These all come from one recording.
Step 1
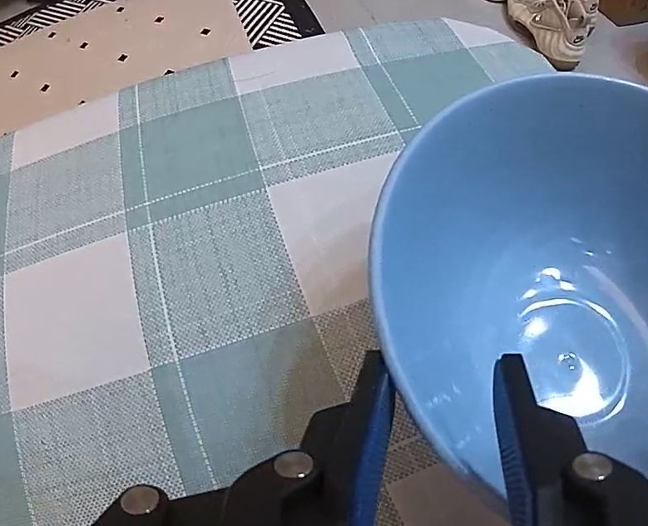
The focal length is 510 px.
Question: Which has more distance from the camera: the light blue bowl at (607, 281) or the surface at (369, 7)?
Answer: the surface at (369, 7)

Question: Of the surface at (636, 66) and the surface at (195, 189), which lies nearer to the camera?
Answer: the surface at (195, 189)

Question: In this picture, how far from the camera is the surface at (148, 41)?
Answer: 1491 mm

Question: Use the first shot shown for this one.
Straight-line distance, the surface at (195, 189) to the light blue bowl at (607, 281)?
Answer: 214 mm

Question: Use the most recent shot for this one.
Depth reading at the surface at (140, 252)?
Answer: 250 mm

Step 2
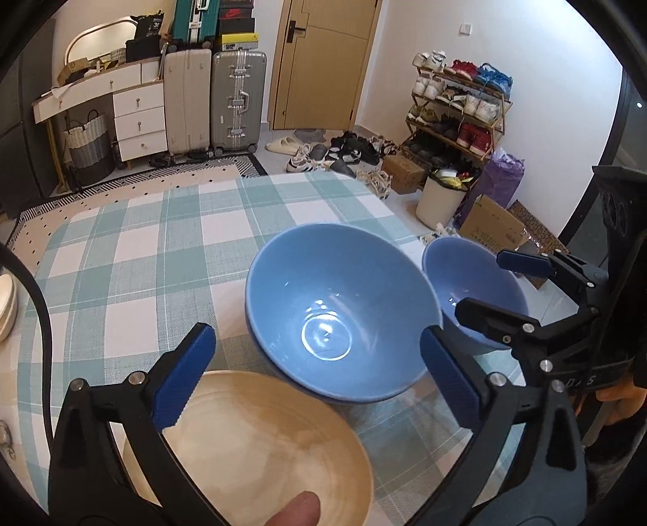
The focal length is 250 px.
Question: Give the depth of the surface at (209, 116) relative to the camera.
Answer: 1708 mm

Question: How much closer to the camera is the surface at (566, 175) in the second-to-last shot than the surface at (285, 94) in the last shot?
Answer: 2268 mm

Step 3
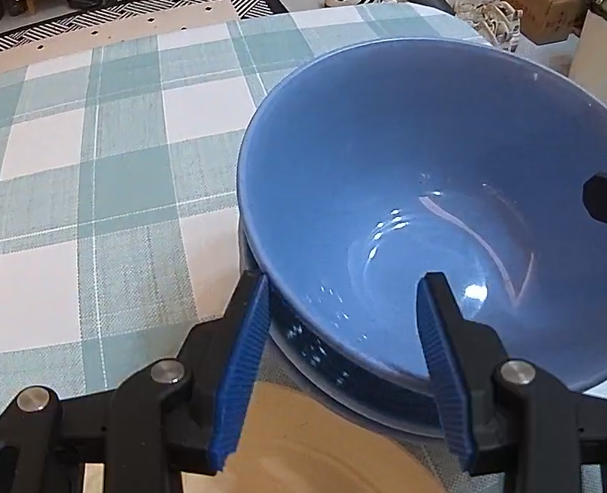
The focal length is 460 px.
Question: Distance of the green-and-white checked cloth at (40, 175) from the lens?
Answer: 375 mm

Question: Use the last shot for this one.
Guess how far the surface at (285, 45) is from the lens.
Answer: 505 mm

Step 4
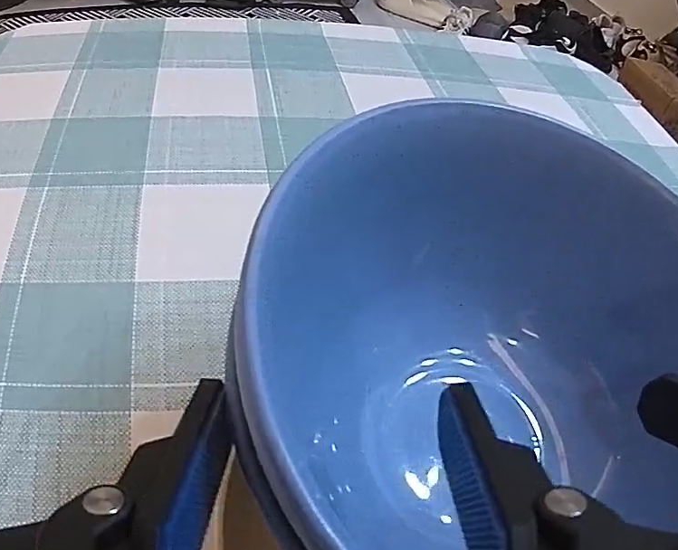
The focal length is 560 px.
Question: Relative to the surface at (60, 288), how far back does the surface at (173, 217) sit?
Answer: 56 mm

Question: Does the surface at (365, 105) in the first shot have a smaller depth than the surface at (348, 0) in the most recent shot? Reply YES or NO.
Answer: YES

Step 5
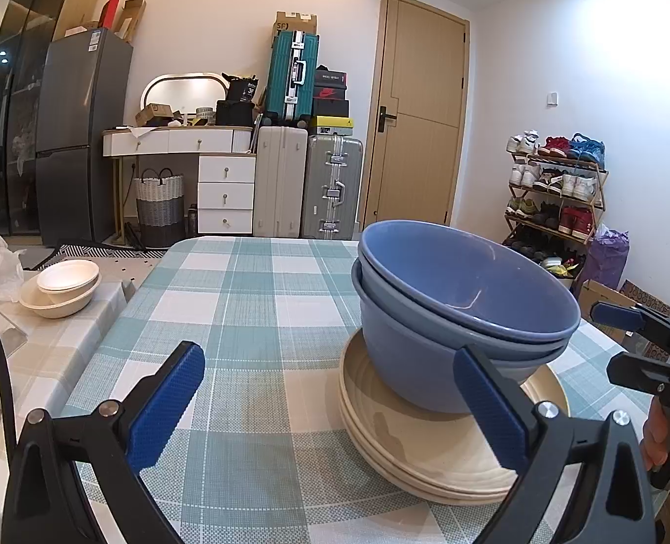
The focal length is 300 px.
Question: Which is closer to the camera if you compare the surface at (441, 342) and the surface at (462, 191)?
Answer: the surface at (441, 342)

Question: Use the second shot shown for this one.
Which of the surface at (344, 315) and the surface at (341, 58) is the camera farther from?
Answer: the surface at (341, 58)

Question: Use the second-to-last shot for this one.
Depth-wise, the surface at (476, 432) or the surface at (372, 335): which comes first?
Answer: the surface at (476, 432)

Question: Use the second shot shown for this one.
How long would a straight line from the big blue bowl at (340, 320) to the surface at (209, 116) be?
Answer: 2101 mm

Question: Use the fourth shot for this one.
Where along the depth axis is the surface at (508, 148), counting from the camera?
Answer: 203 mm

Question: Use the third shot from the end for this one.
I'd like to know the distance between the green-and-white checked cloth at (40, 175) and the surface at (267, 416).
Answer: 302 mm

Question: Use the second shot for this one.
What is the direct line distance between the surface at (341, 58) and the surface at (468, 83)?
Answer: 1733 mm

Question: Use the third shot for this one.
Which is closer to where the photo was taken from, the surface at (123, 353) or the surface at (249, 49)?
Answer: the surface at (123, 353)

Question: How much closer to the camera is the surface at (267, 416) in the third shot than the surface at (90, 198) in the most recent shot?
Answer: 1424 mm

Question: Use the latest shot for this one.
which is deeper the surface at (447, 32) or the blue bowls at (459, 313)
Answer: the surface at (447, 32)

